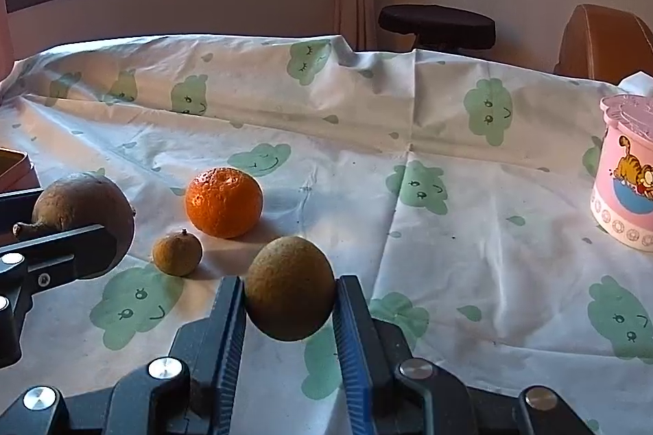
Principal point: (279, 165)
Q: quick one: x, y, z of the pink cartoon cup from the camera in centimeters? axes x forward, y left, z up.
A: (19.9, -23.3, -1.8)
